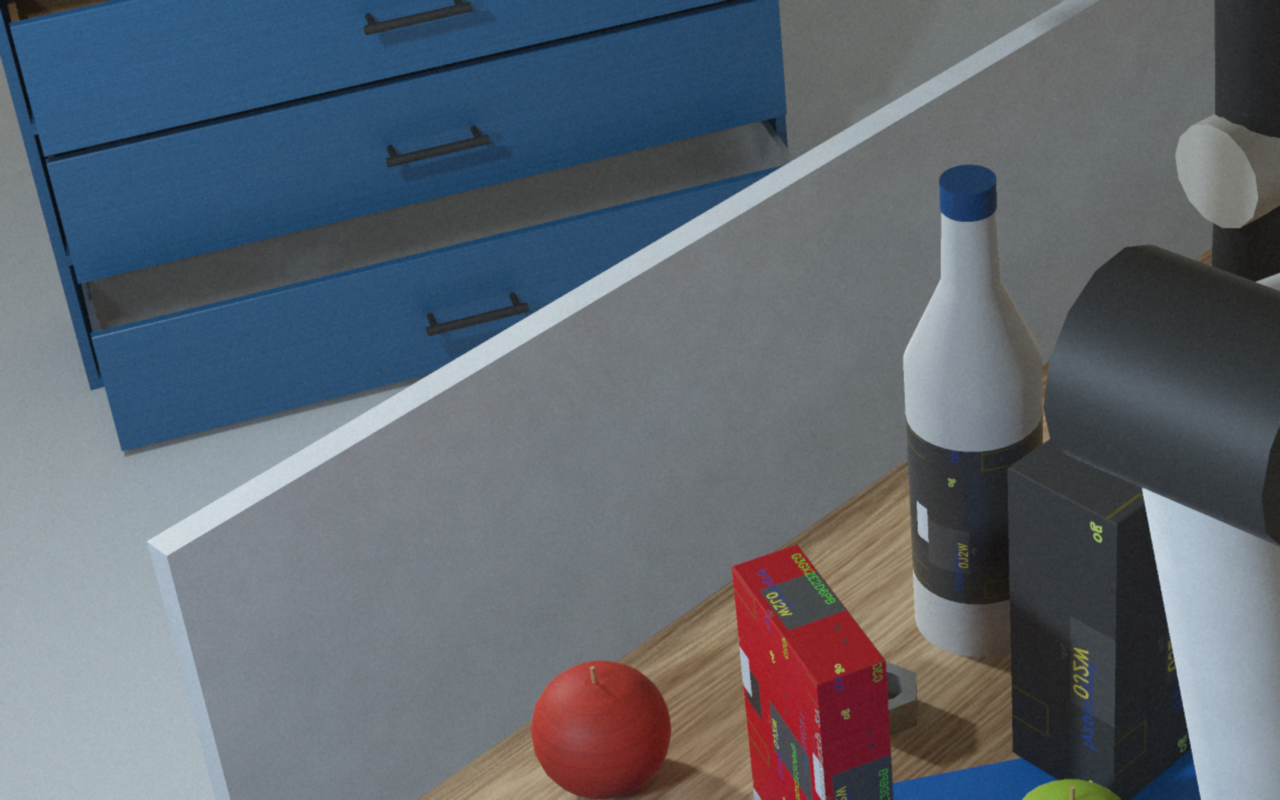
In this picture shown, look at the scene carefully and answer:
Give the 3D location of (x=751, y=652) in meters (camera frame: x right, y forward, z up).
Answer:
(0.057, 1.357, -0.130)

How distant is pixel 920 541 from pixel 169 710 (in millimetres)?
1267

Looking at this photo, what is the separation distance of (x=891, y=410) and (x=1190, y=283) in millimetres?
1075

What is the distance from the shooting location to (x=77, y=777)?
99.23 inches

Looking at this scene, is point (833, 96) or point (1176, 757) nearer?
point (1176, 757)

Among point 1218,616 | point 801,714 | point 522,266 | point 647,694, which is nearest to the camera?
point 1218,616

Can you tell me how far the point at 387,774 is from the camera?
169.8cm

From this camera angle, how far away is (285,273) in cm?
306.1

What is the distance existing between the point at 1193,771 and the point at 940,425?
0.767 feet

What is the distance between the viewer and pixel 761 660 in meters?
1.344

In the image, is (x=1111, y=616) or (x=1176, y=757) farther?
(x=1176, y=757)

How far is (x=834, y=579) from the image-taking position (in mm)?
1597

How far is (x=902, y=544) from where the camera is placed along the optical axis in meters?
1.618

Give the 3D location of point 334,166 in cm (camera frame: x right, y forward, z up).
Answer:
(-33.7, 290.5, 25.7)

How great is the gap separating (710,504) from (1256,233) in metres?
0.435

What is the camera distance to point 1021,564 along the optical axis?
1374 millimetres

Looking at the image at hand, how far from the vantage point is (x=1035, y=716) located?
4.687 feet
